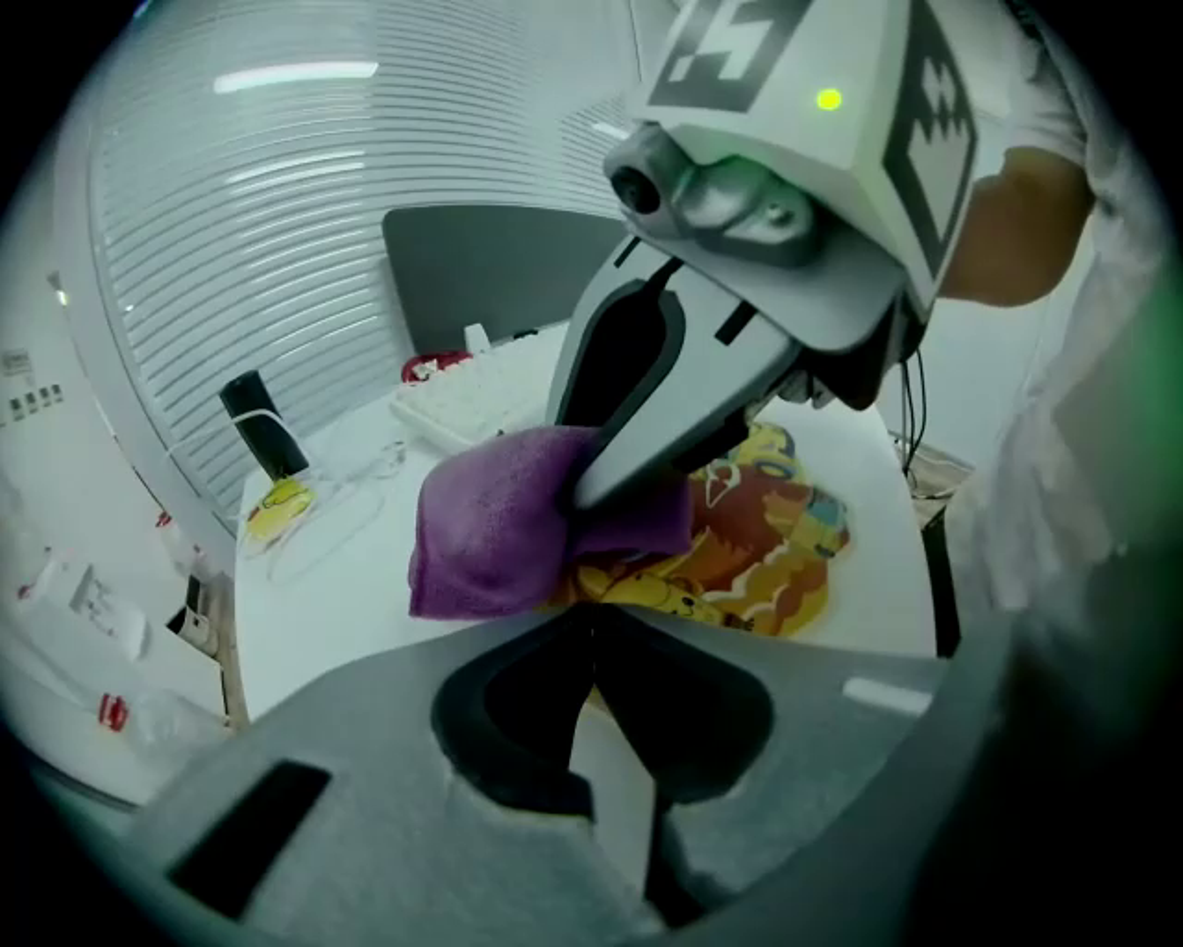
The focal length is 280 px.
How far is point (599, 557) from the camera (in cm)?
13.7
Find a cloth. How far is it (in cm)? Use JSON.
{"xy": [494, 533], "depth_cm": 9.7}
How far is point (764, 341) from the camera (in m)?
0.060
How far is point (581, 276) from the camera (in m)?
0.579
